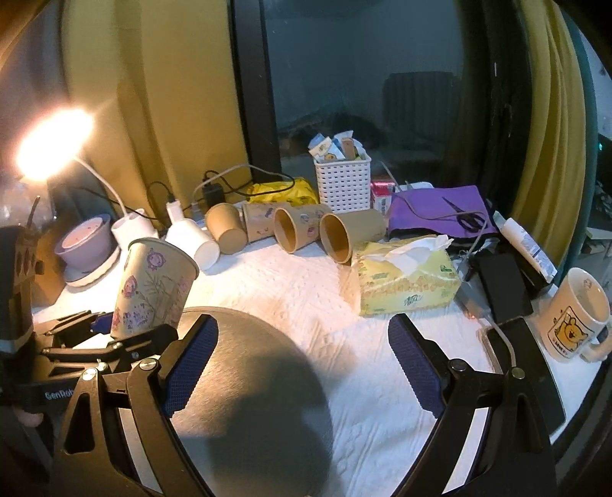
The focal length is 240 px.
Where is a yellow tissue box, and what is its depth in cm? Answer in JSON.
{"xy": [387, 292], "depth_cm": 23.5}
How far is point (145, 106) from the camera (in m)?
0.33
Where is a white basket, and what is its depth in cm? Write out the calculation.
Position in the image: (343, 182)
Edges: (318, 186), (370, 181)
Apparent size = sqrt((370 - 318)^2 + (186 - 181)^2) = 52 px
Actual size: about 9.5 cm
Depth = focal length * actual size / apparent size = 240 * 9.5 / 52 = 43.8 cm
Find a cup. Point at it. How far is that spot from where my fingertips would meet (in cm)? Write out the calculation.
Where the fingertips would meet: at (304, 315), depth: about 12.9 cm
Cup: at (370, 223), depth: about 32.8 cm
Forward = object depth - fingertip depth = 32.8 - 12.9 = 19.9 cm
Right of the fingertips: about 9.6 cm
Down from the fingertips: about -7.5 cm
Straight-line distance = sqrt(forward^2 + right^2 + down^2) = sqrt(19.9^2 + 9.6^2 + (-7.5)^2) = 23.3 cm
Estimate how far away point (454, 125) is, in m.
0.67
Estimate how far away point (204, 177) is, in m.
0.42
